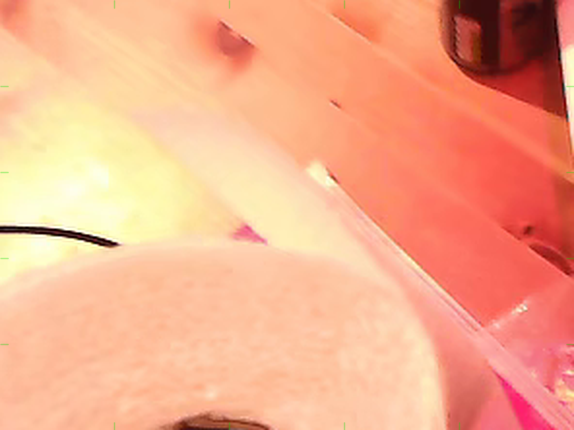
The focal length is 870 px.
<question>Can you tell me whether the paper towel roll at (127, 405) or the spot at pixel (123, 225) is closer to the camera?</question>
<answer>Pretty sure it's the paper towel roll at (127, 405).</answer>
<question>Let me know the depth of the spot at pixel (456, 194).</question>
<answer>It's roughly 51.5 cm from the lens.</answer>
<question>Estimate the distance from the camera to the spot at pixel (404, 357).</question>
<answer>I'd estimate 10.9 cm.</answer>
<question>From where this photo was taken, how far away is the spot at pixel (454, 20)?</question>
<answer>It's 50.1 cm away.</answer>
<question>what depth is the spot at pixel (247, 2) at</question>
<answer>I'd estimate 60.1 cm.</answer>
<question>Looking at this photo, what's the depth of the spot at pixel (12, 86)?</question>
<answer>About 61.4 cm.</answer>
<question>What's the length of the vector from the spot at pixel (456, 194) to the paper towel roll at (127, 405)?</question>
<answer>My estimate is 42.2 cm.</answer>
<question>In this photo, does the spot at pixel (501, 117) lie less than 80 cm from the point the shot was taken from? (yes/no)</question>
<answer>yes</answer>
